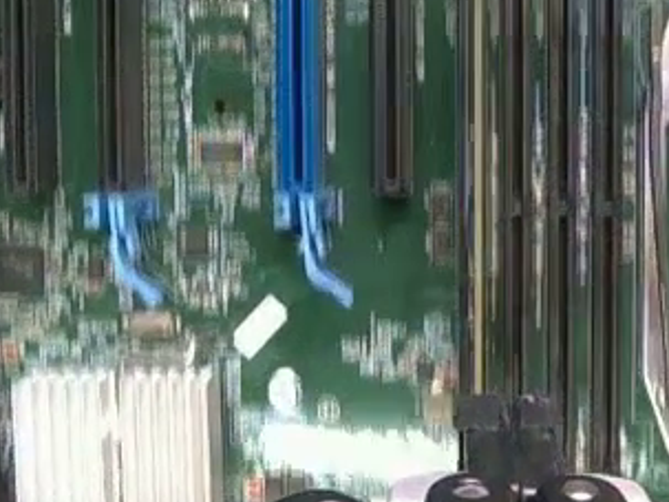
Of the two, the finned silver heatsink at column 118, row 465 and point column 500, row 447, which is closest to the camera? point column 500, row 447
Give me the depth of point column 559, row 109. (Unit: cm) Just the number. 19.1
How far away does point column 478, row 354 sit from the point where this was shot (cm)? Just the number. 20.2
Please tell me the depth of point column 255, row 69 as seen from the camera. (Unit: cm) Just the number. 20.1
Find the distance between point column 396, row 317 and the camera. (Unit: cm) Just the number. 20.5
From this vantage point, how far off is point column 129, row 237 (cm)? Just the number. 19.7
